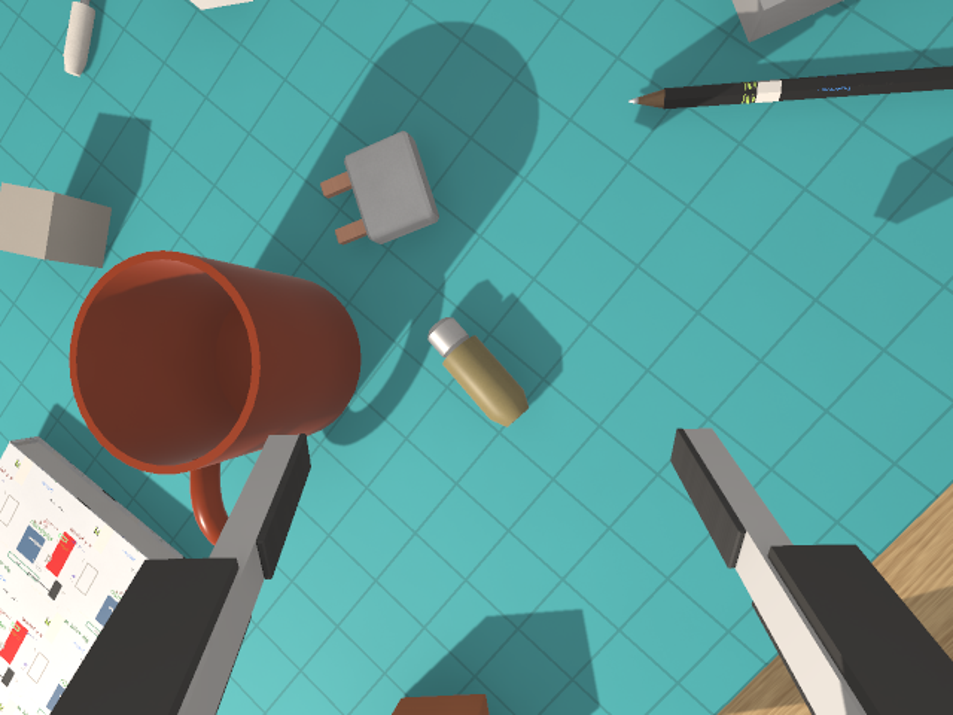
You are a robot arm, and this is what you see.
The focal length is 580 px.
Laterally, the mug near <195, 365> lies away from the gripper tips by 0.128 m to the left.
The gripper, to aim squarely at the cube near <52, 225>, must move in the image up.
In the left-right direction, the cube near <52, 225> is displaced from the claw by 0.193 m to the left.
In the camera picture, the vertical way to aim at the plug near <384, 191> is up.
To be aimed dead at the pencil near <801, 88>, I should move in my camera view up.
